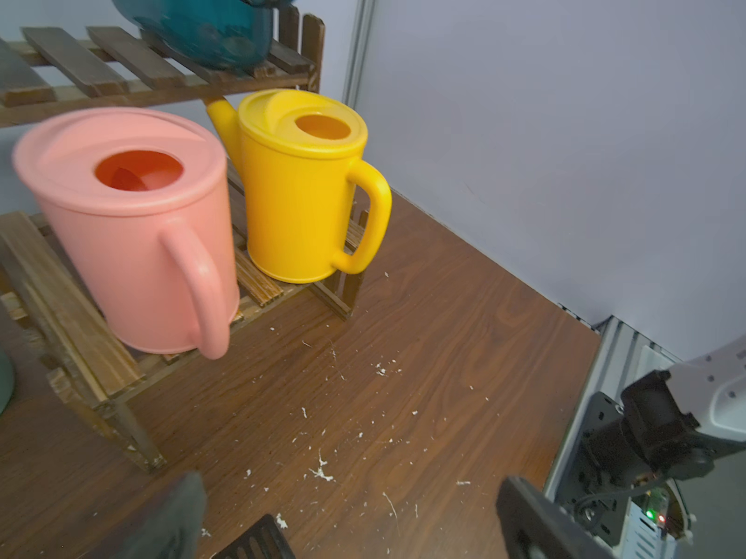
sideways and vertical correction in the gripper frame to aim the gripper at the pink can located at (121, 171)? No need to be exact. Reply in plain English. To center the pink can located at (121, 171) on the tool axis, the gripper moves 13 cm left and 7 cm up.
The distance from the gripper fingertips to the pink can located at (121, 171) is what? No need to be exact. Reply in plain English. Right now, the pink can located at (121, 171) is 19 cm from the gripper tips.
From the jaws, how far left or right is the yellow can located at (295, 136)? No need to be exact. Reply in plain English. The left/right gap between the gripper fingers and the yellow can located at (295, 136) measures 4 cm left.
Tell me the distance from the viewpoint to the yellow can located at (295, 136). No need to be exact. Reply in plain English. The camera is separated from the yellow can located at (295, 136) by 22 cm.
